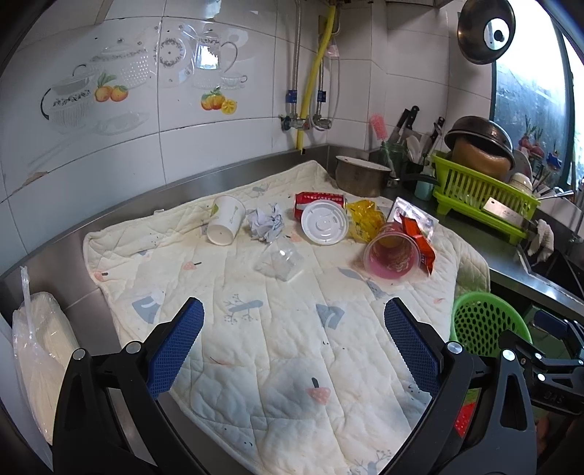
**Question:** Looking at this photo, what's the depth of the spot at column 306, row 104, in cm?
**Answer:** 61.0 centimeters

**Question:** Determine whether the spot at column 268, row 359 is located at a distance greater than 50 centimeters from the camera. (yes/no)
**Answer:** No

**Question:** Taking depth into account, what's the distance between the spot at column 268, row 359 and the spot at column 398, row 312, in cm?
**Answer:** 18.7 centimeters

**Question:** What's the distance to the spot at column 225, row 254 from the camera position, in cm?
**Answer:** 39.0 centimeters

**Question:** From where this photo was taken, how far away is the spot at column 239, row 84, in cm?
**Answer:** 42.9 centimeters

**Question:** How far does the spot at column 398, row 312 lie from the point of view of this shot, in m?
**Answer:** 0.093 meters

